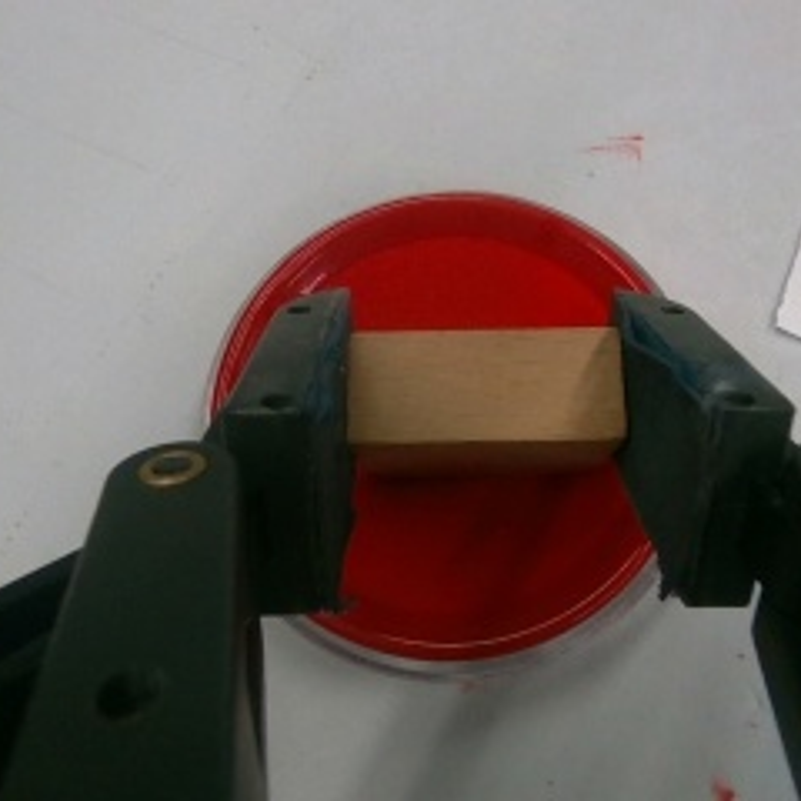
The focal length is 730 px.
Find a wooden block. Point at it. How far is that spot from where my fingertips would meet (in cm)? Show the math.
Where the fingertips would meet: pixel (476, 369), depth ≈ 10.8 cm
Wooden block: pixel (475, 402), depth ≈ 8.7 cm
Ahead = object depth − fingertip depth = 8.7 − 10.8 = -2.1 cm
Right of the fingertips ≈ -0.1 cm
Down from the fingertips ≈ 0.5 cm
Total distance = √(ahead² + right² + down²) = √((-2.1)² + (-0.1)² + 0.5²) = 2.2 cm
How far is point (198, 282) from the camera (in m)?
0.139
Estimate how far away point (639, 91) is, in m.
0.144
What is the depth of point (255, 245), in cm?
14.1
